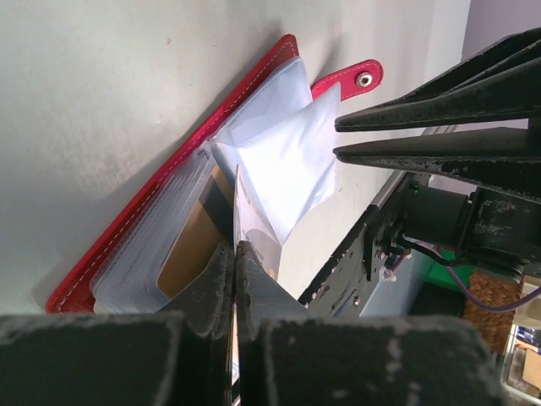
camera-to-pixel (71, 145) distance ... 10.5 centimeters
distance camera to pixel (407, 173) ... 43.6 centimeters
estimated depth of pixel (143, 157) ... 12.8 centimeters
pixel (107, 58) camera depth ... 10.8 centimeters
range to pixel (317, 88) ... 21.2 centimeters
